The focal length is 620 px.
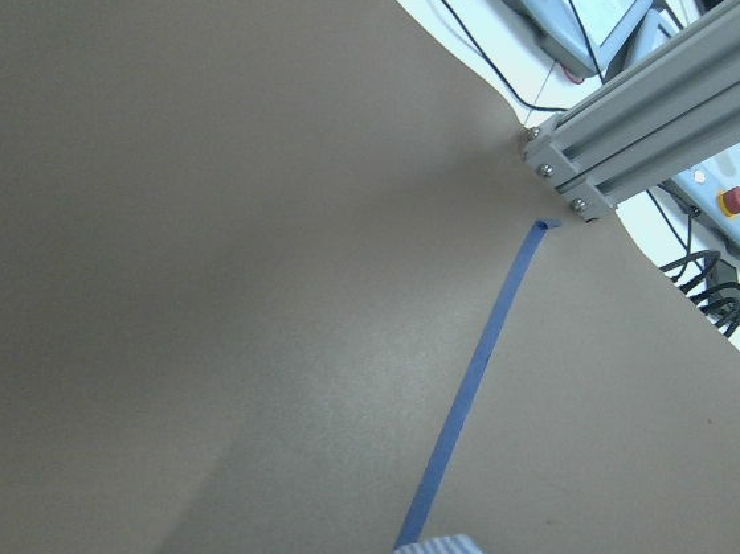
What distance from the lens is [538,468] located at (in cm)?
32.5

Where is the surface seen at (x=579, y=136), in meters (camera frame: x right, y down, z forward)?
(0.123, -0.083, 0.364)

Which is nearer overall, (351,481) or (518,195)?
(351,481)

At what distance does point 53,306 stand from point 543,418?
0.251m

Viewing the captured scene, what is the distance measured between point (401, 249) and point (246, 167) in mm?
90

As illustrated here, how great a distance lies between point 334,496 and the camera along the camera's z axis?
0.254 metres

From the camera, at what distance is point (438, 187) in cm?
36.0

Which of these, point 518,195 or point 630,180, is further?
point 518,195

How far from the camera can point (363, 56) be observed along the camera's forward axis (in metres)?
0.364

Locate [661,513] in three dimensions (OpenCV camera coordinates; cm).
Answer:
(17.9, 14.6, 37.1)

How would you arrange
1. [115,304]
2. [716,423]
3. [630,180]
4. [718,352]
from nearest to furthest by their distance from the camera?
[115,304], [630,180], [716,423], [718,352]

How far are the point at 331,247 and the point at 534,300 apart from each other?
0.461 ft

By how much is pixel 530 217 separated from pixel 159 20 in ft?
0.793

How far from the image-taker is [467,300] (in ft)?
1.115

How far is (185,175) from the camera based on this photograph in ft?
0.889

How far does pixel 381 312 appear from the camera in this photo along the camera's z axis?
11.95 inches

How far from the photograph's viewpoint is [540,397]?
345mm

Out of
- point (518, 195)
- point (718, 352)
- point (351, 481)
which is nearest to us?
point (351, 481)

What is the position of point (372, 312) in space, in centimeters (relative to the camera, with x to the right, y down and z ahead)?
(0.1, 1.8, 30.1)

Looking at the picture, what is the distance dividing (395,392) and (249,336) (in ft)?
0.249

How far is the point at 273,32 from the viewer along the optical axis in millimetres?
331

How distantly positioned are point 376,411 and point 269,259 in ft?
0.278

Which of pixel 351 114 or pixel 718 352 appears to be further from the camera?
pixel 718 352
